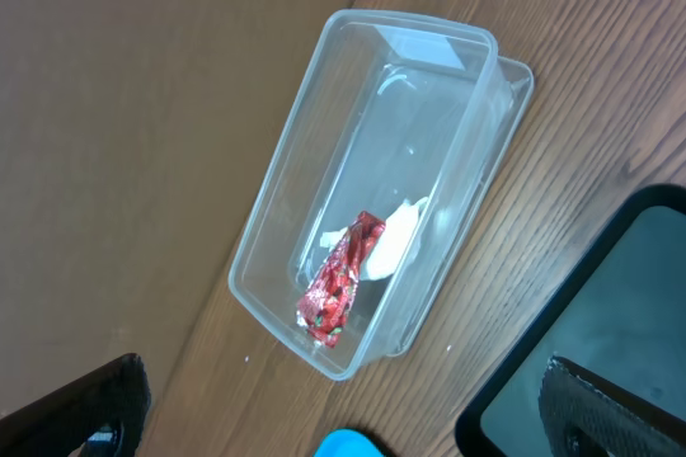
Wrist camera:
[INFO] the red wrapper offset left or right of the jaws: 19 millimeters left
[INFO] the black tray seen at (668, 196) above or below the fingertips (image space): above
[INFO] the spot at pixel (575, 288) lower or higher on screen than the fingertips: higher
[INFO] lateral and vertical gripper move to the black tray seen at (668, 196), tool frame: 247 millimeters right, 36 millimeters down
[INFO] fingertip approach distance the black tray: 222 millimeters
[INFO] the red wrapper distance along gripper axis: 268 millimeters
